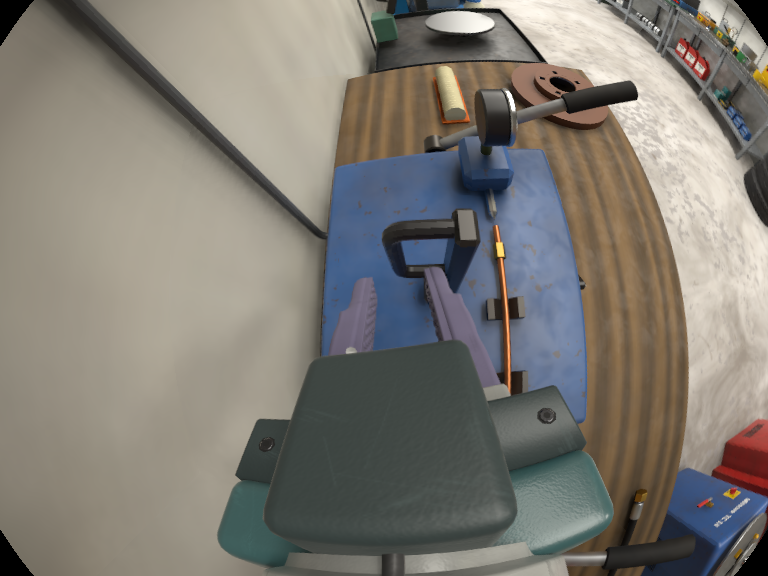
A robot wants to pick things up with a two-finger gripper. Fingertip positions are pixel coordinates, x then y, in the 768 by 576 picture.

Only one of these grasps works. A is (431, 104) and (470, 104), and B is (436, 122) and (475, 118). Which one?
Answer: A

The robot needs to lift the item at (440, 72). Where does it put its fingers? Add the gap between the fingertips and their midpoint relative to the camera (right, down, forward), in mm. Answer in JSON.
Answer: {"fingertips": [[431, 97], [467, 95]], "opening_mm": 79, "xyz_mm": [140, -410, 474]}

